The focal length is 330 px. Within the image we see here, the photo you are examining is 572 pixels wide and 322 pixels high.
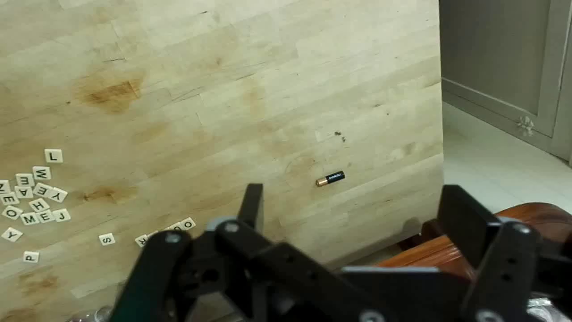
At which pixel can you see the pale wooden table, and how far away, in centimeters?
[187, 99], 45.0 centimeters

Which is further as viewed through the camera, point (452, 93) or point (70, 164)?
point (452, 93)

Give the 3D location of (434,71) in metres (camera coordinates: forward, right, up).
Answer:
(0.524, 0.233, 0.146)

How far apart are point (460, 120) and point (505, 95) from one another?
0.174 meters

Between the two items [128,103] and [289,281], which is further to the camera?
[128,103]

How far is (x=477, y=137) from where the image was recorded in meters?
1.112

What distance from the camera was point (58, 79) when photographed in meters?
0.400

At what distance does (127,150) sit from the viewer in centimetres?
46.1

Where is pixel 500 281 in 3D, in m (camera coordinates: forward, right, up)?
(0.082, 0.053, -0.030)

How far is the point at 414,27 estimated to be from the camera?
48.2cm

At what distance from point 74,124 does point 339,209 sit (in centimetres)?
44.1

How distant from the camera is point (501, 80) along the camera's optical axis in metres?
1.072

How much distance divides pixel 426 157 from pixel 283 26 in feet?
1.165

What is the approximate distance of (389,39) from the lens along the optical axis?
48.1cm

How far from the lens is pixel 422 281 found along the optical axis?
9.1 cm

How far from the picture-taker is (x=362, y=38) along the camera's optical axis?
47.1 centimetres

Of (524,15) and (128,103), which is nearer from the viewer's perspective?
(128,103)

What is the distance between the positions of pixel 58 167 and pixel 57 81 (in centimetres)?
12.2
